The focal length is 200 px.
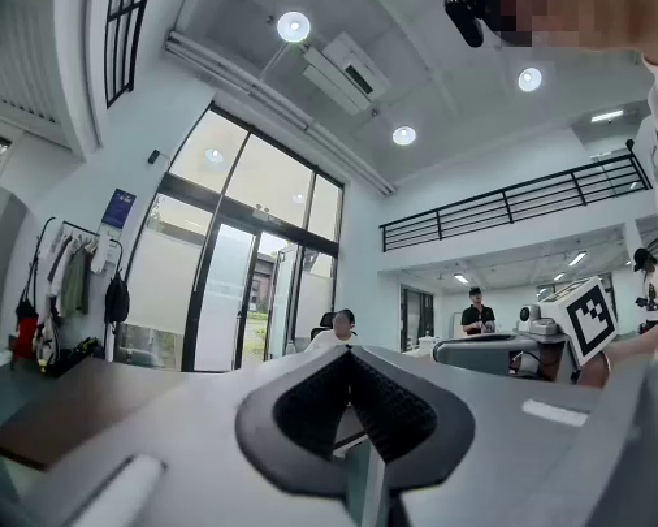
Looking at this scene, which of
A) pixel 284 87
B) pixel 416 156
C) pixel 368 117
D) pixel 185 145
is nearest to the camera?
pixel 185 145

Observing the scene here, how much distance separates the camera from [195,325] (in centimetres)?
238.6

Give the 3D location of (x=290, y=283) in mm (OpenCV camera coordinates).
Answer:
(-685, 349, 3501)

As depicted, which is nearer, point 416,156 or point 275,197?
point 275,197

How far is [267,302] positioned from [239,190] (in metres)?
2.018

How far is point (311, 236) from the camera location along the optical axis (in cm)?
386.3

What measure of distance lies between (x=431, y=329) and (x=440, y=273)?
10.980 feet

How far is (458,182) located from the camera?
3710mm

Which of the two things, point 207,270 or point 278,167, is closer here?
point 207,270

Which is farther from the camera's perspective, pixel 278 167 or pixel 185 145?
pixel 278 167

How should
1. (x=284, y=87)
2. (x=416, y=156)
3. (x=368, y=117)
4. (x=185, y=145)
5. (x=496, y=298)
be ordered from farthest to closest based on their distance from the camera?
1. (x=496, y=298)
2. (x=416, y=156)
3. (x=368, y=117)
4. (x=284, y=87)
5. (x=185, y=145)

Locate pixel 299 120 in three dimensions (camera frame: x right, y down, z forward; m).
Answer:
(-0.634, -2.814, 3.344)

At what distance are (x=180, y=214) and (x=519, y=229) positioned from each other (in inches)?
218.03

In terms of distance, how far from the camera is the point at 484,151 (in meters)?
3.285

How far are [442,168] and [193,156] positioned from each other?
5.242 metres

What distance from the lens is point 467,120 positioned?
11.204ft

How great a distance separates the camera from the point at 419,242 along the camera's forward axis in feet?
13.743

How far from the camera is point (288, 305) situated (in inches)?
133.45

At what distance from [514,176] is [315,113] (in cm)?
459.8

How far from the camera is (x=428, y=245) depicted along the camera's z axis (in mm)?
3967

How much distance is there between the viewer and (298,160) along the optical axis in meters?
3.953

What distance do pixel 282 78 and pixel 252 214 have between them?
3006mm

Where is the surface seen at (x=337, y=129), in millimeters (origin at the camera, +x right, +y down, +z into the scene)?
(149, -3234, 4155)
